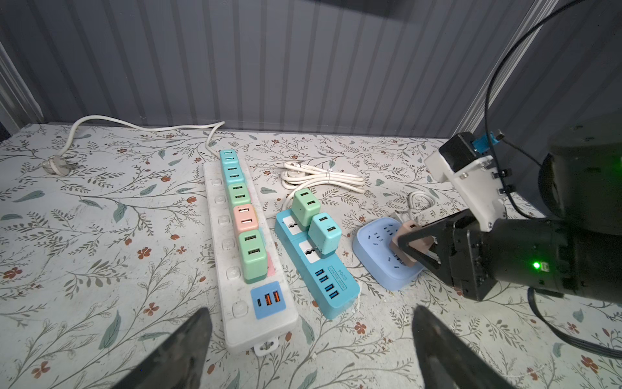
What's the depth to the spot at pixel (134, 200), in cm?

35.7 cm

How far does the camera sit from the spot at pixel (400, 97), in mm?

664 mm

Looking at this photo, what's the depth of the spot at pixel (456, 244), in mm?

208 mm

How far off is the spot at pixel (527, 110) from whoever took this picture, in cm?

61.9 cm

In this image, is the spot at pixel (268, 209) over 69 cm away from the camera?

Nope

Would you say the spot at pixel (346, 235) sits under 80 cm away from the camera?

Yep

